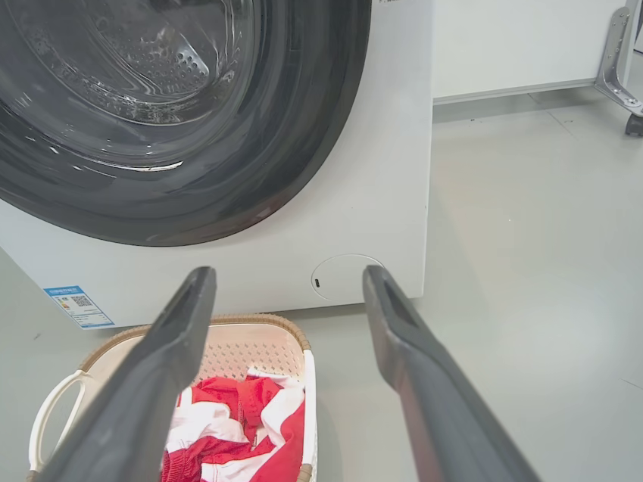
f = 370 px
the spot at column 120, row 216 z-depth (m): 0.419
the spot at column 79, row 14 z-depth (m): 0.372
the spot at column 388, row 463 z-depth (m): 0.409
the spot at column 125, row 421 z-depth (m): 0.062
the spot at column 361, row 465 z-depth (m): 0.410
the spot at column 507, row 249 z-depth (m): 0.641
